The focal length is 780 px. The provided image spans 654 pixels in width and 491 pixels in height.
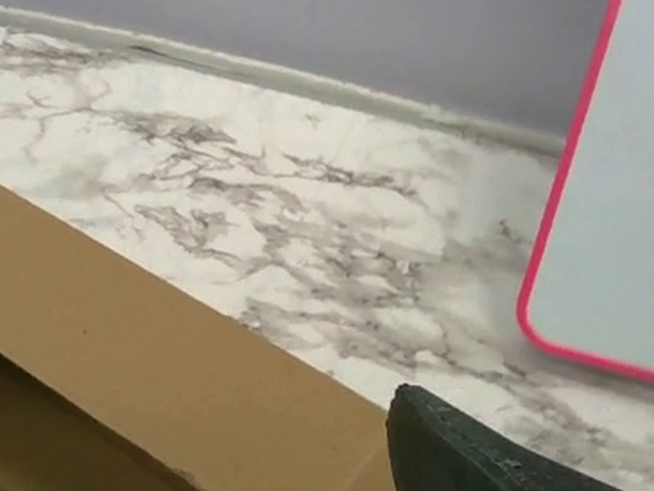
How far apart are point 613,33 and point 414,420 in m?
0.381

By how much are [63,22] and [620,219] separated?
50.5cm

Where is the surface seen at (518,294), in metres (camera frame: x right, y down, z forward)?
(0.109, 0.030, 0.478)

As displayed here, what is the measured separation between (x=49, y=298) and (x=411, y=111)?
1.447 ft

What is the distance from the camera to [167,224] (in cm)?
54.4

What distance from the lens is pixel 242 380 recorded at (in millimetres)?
241

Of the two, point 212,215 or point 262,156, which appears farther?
point 262,156

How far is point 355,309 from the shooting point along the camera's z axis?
1.666 ft

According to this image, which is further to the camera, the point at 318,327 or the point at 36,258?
the point at 318,327

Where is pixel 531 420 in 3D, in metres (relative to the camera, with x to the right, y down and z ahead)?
(0.115, 0.101, 0.465)

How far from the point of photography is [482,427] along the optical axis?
0.121m

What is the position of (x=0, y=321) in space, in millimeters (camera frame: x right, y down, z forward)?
(-110, 25, 249)

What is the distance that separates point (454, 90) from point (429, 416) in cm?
55.3

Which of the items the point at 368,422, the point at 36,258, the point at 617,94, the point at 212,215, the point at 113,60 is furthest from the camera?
the point at 113,60

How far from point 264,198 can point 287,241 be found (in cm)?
4.4

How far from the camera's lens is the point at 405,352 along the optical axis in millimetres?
490

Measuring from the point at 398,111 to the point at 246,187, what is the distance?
0.492 ft

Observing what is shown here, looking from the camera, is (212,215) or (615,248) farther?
(212,215)

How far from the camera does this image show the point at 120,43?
687 mm

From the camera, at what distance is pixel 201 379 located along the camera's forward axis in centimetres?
24.0

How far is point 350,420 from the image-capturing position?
0.236 m

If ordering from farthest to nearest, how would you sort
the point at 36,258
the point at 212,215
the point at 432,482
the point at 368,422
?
the point at 212,215, the point at 36,258, the point at 368,422, the point at 432,482

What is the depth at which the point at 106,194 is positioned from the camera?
22.03 inches
